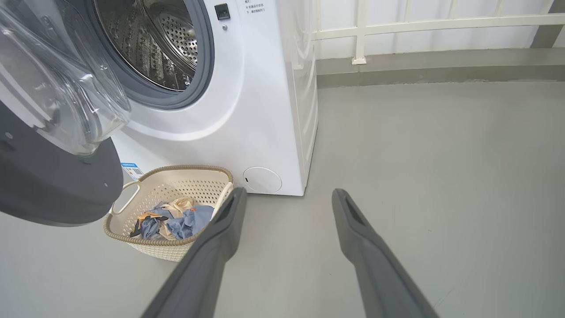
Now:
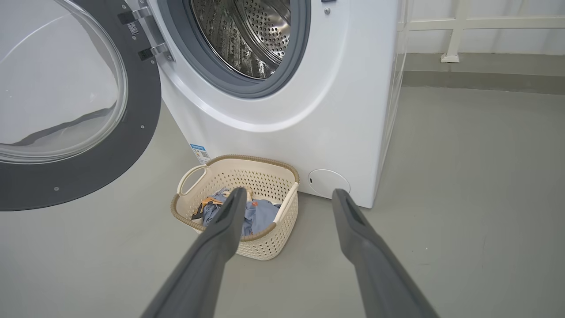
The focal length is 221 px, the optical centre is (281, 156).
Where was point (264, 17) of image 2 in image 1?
[182, 32]
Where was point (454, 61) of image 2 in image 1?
[362, 63]
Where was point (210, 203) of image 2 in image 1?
[148, 218]
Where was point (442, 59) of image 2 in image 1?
[353, 62]
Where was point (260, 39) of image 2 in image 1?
[182, 53]
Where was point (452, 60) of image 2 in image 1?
[360, 62]
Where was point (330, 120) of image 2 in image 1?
[248, 122]
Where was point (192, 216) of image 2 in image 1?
[130, 233]
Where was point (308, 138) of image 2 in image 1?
[234, 140]
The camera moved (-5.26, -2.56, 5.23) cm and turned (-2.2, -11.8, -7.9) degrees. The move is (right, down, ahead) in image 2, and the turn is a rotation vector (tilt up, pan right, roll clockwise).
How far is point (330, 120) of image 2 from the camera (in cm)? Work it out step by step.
Match in image 1: (248, 122)
Lens distortion: small
Corrected for the turn = (248, 122) rotated by (2.2, 11.8, 7.9) degrees = (299, 112)
Disparity in x = 299 - 330 = -31 px
Pixels from centre = 299 - 281 = 18 px
Depth = (focal length * move right - pixels from centre * move ahead) / disparity = (221 * (-5.26) - 18 * 5.23) / (-31) = (-1162.46 - 94.14) / (-31) = -1256.6 / (-31) = 40.5 cm
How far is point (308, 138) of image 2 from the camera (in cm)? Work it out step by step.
Match in image 1: (234, 140)
Lens distortion: small
Corrected for the turn = (234, 140) rotated by (2.2, 11.8, 7.9) degrees = (283, 129)
Disparity in x = 283 - 308 = -25 px
Pixels from centre = 283 - 281 = 2 px
Depth = (focal length * move right - pixels from centre * move ahead) / disparity = (221 * (-5.26) - 2 * 5.23) / (-25) = (-1162.46 - 10.46) / (-25) = -1172.92 / (-25) = 46.9 cm
